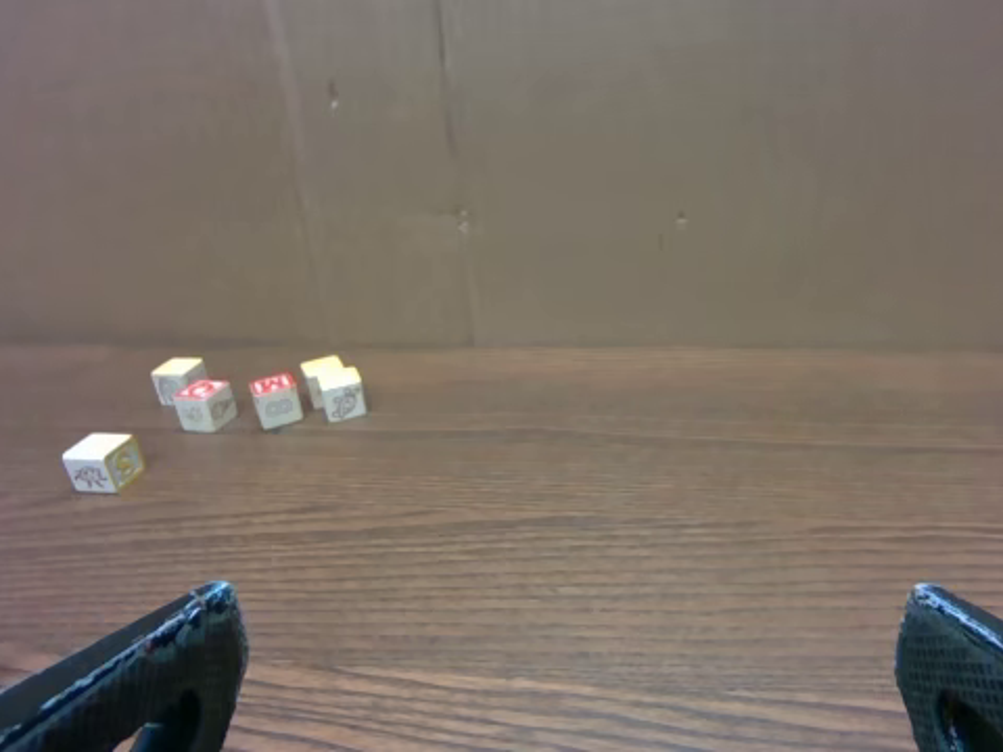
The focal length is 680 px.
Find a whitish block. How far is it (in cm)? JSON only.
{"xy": [105, 462], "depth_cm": 44.1}
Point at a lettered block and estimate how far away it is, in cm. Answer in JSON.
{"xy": [272, 389], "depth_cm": 51.6}
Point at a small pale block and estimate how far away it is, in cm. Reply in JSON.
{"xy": [180, 372], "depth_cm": 55.0}
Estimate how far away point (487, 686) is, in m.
0.302
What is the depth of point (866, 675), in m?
0.297
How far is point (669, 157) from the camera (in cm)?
55.8
